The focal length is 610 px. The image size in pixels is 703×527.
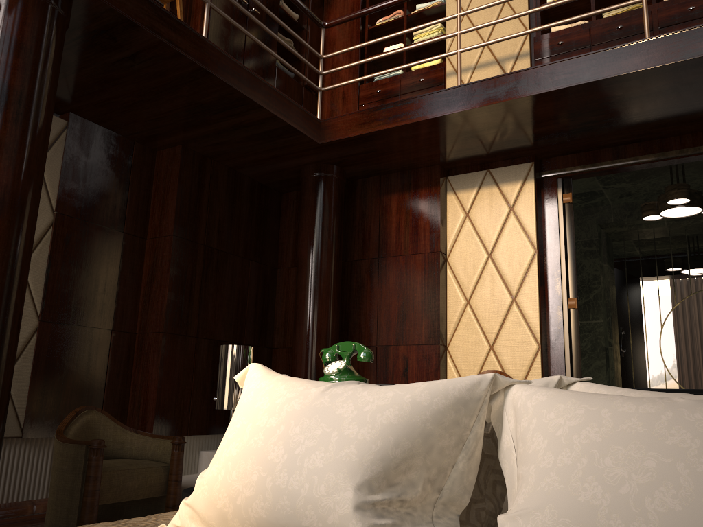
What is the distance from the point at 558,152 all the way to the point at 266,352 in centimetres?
245

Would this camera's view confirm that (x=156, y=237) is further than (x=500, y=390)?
Yes

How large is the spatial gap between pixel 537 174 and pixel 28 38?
293 centimetres

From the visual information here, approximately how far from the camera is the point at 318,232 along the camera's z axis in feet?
13.4

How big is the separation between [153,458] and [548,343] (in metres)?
2.35

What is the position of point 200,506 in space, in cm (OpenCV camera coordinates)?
(-23, 37, 92)

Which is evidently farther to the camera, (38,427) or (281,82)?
(281,82)

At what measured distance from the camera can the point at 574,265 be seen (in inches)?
149

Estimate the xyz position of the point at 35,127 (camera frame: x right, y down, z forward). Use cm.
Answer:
(-122, -52, 234)

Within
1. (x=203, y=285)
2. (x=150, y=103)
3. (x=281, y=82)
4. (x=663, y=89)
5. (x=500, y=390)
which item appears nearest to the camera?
(x=500, y=390)

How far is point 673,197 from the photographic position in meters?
3.96

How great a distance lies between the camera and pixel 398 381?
3957 millimetres

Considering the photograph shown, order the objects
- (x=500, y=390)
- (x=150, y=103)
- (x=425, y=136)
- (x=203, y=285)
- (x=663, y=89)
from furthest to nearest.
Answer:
(x=203, y=285), (x=425, y=136), (x=150, y=103), (x=663, y=89), (x=500, y=390)

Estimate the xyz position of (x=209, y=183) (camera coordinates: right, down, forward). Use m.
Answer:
(-0.96, -0.54, 4.14)

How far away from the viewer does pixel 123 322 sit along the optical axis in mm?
3724

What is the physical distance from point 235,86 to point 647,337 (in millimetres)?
3914

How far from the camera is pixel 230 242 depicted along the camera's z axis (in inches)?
167

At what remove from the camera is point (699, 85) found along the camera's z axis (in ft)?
9.94

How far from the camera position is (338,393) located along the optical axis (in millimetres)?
935

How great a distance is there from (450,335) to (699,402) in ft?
10.7

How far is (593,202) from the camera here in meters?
5.07

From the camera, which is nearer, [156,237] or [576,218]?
[156,237]

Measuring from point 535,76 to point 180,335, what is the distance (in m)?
2.56
